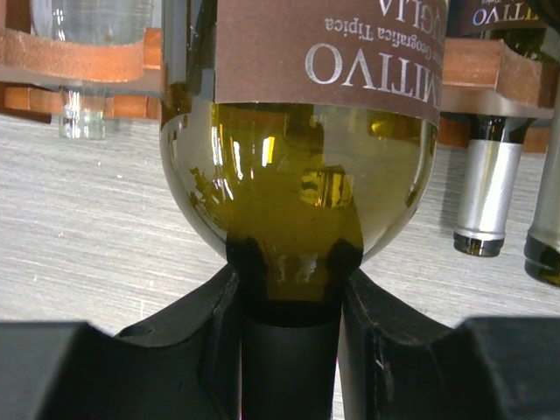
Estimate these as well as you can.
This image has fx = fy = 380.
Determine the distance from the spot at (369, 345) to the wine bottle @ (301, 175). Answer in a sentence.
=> The actual distance between the spot at (369, 345) and the wine bottle @ (301, 175) is close to 1.6 inches.
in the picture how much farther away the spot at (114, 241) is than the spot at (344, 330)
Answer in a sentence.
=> Seen from the camera, the spot at (114, 241) lies further off than the spot at (344, 330) by about 8.3 inches.
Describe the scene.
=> A dark gripper is at the neck of an upside-down glass bottle with a brown label. Behind it, a wooden rack holds other bottles with their necks pointing down, above a pale grey wood-grain surface.
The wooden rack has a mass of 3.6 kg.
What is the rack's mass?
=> 3.6 kg
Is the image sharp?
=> Fairly, but a bit soft and grainy
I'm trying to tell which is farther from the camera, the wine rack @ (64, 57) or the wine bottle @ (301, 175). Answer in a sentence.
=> Ranking the wine rack @ (64, 57) and the wine bottle @ (301, 175) by depth, the farther comes out as the wine rack.
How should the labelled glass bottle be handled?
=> Grip the neck firmly but gently, and avoid knocking the other bottles
